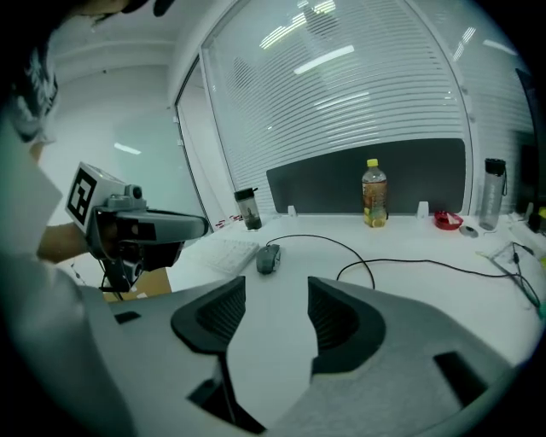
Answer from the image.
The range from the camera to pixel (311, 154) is 51 centimeters.
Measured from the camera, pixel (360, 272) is 23 centimeters away.
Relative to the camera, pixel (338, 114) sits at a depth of 38 centimeters.
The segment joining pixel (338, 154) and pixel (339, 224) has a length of 25 centimeters.
